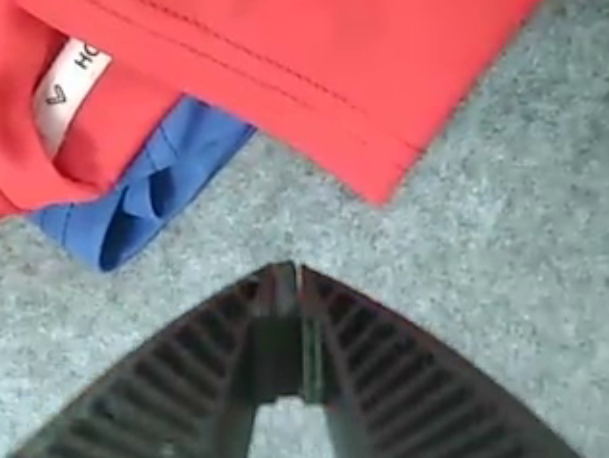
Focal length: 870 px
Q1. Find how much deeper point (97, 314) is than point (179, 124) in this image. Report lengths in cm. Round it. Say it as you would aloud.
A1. three centimetres

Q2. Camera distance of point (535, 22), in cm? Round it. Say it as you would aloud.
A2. twenty-one centimetres

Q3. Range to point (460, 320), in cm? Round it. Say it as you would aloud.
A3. twenty-three centimetres

